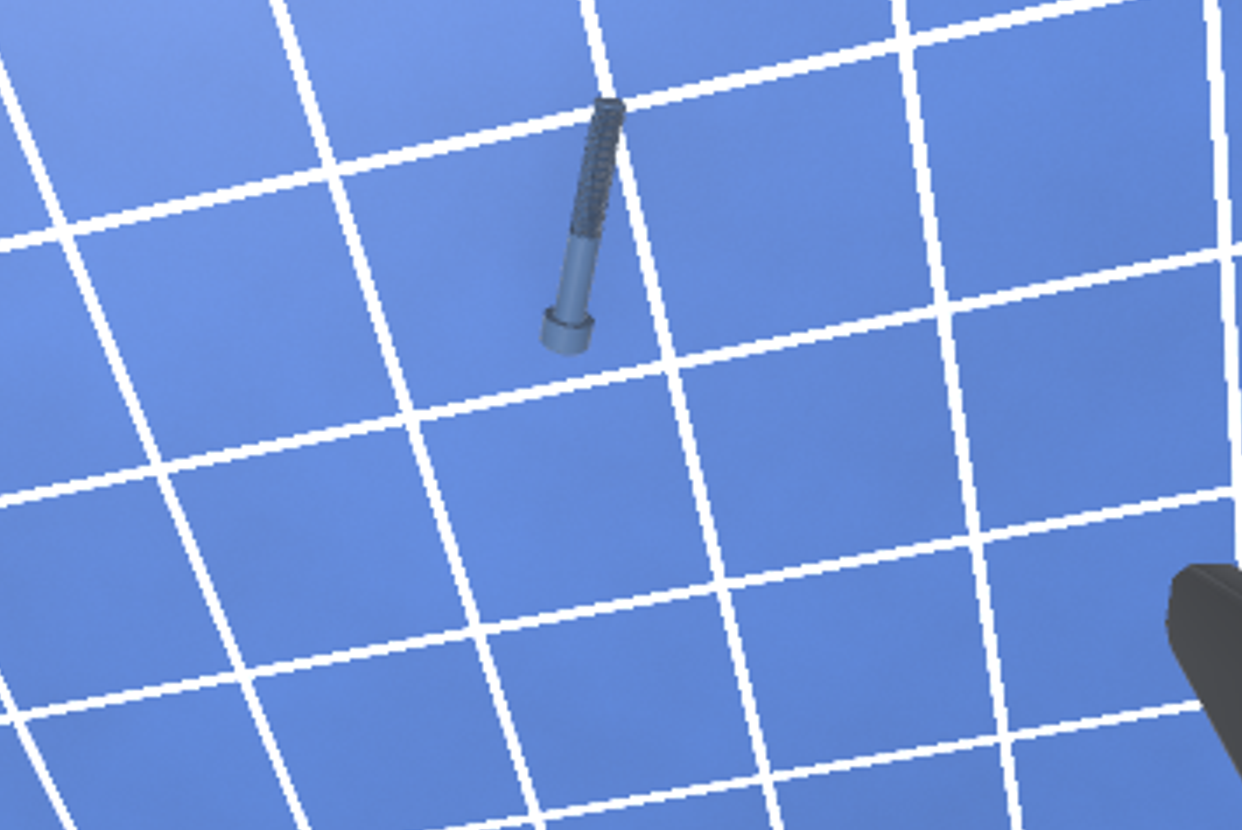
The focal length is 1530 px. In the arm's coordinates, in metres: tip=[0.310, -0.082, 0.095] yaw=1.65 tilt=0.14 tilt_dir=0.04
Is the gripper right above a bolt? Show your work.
Bolt: pixel (586, 232)
Spot straight below the gripper: (585, 106)
Error right in the picture ≈ 0.000 m
Error up in the picture ≈ -0.018 m
Picture right, in the arm's axes = (cos(yaw), sin(yaw)) = (cos(1.65), sin(1.65)) = (-0.079, 0.997)
Picture up, in the arm's axes = (-sin(yaw), cos(yaw)) = (-0.997, -0.079)
Move = error right * picture right + error up * picture up = 0.000 * (-0.079, 0.997) + (-0.018) * (-0.997, -0.079) = (0.018, 0.001) m
New position = tip + move = (0.310, -0.082) + (0.018, 0.001) = (0.328, -0.081) m
Length of the move = sqrt(0.018^2 + 0.001^2) = 0.018 m
Lined up (within 0.02 m)? 0.018 < 0.02, so yes
